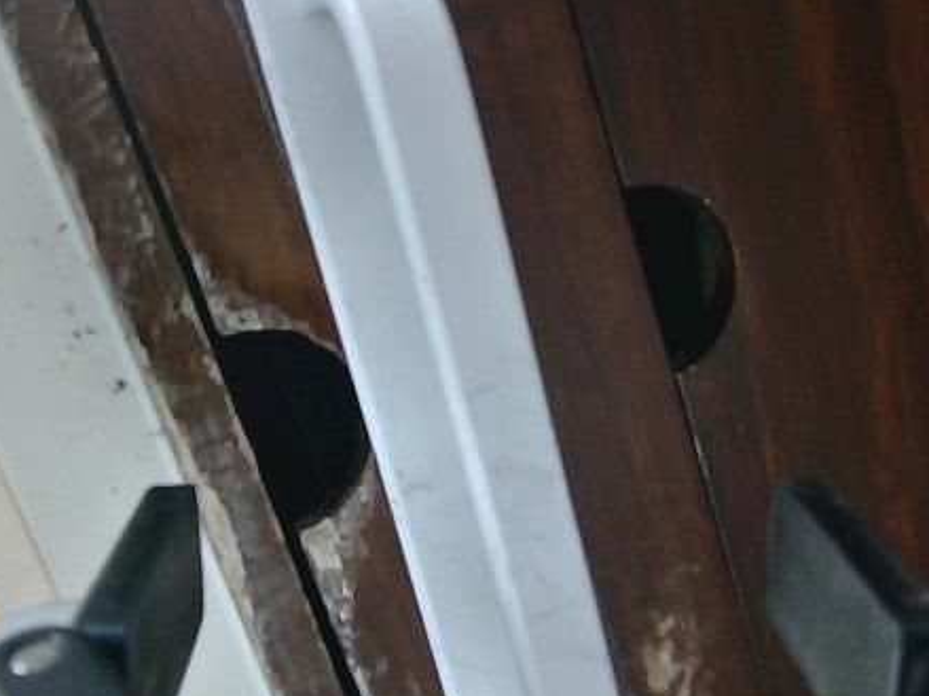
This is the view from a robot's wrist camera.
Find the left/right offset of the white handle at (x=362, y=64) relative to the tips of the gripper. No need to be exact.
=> That's 0.02 meters to the left.
